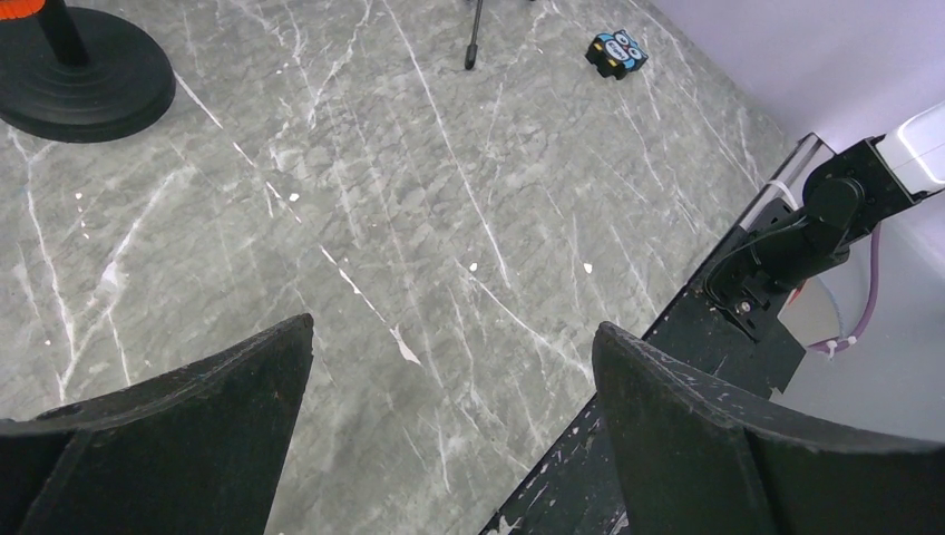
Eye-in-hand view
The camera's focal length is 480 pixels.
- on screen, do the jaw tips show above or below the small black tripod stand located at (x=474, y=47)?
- Below
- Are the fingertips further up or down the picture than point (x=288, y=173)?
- Down
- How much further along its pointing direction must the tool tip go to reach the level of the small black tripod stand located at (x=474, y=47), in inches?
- Around 15.3in
